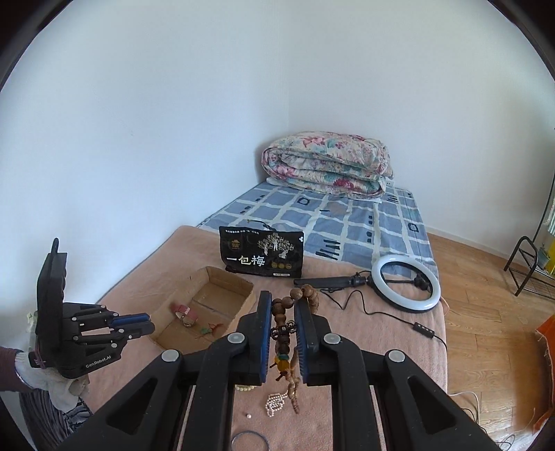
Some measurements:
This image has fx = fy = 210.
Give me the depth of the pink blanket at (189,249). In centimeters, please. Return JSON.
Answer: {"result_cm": 71.7}
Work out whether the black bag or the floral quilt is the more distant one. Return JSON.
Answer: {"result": "floral quilt"}
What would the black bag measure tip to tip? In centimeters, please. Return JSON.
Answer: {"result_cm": 23.5}
